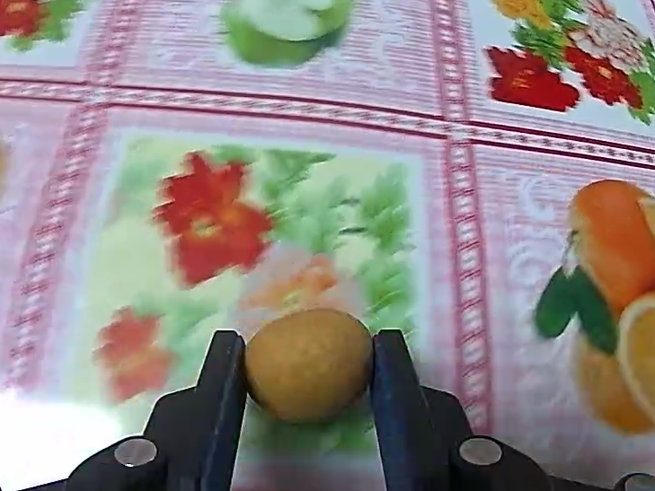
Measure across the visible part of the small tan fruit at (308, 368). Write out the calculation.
Actual size ≈ 2.4 cm
Edge pixels: (305, 309), (312, 423)
Size in the image = √((312 − 305)² + (423 − 309)²) = 114 px
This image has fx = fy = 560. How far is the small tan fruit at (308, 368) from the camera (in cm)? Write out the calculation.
Depth = focal length × actual size / size in the image = 560 × 2.4 / 114 = 11.8 cm
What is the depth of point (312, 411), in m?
0.110
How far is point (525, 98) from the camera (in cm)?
19.2
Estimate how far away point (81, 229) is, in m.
0.152
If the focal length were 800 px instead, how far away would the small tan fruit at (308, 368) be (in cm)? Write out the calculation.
Depth = focal length × actual size / size in the image = 800 × 2.4 / 114 = 16.8 cm
